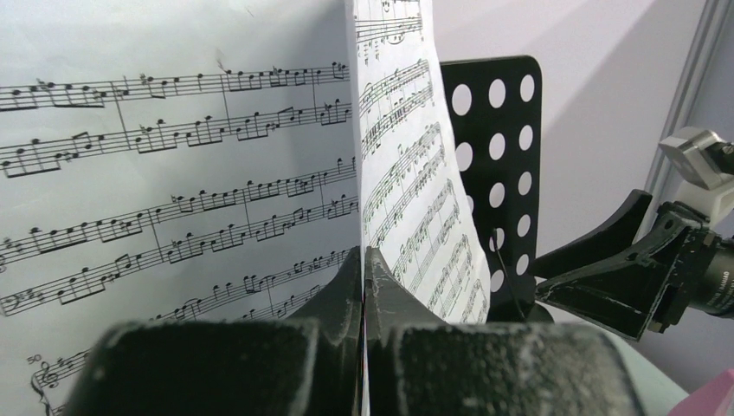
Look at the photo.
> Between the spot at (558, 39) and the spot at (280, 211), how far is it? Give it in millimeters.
555 millimeters.
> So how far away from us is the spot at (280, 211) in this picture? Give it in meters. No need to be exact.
0.19 meters.
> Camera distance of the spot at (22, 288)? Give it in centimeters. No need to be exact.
13 centimeters.
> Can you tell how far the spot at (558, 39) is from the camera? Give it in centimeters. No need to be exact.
56 centimeters.
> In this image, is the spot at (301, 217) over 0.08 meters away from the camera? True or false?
True.
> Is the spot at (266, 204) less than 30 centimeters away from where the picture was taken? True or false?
True.
